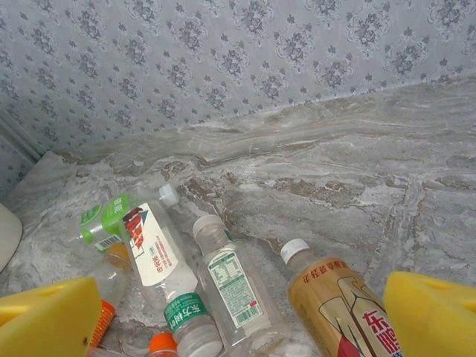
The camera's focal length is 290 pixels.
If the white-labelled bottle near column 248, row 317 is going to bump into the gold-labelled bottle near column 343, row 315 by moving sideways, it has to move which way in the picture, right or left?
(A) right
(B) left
(A)

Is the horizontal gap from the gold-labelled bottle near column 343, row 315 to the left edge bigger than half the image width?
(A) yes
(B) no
(A)

